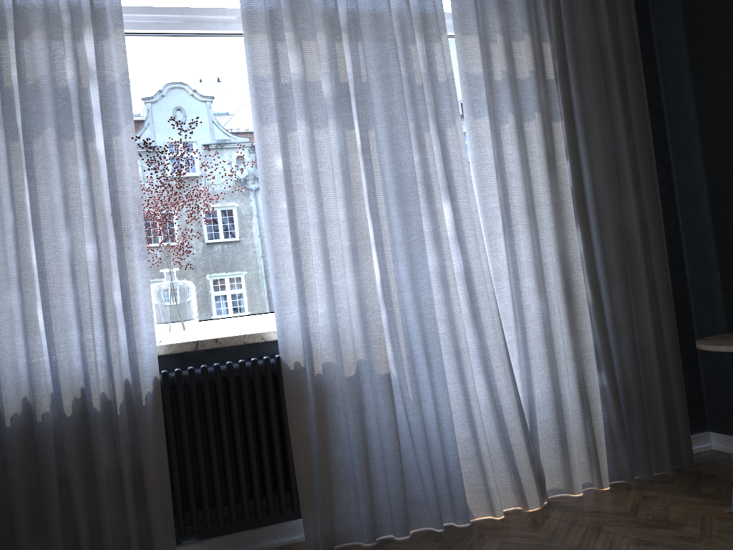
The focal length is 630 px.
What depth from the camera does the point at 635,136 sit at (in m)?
2.86

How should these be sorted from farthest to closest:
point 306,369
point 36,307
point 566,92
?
point 566,92 → point 306,369 → point 36,307

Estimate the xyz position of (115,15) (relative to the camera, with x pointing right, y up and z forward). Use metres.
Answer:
(-0.91, 0.98, 2.31)

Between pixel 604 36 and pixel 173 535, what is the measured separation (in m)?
2.72

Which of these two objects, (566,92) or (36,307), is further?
(566,92)

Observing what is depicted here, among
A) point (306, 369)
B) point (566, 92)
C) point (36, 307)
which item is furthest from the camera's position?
point (566, 92)

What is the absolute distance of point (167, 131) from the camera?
2699 mm

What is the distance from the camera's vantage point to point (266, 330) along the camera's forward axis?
2.74 meters

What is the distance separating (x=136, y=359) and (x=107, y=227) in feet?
1.57

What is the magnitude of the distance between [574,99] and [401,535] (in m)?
1.97

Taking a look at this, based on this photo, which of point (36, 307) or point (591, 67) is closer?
point (36, 307)

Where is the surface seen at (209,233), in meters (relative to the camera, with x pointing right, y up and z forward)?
(-0.67, 0.22, 2.72)

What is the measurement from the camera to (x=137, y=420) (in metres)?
2.19

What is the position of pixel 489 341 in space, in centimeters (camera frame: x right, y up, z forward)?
(49, -23, 254)

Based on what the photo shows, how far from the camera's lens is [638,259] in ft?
9.21

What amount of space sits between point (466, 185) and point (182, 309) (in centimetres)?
123

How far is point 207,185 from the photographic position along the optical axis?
8.62 ft

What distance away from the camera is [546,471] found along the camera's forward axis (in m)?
2.66

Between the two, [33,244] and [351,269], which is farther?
[351,269]

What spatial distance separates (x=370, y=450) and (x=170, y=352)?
2.78 feet

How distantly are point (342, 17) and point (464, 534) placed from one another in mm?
2061

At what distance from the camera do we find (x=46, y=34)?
2.23m

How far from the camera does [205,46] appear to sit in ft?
9.08
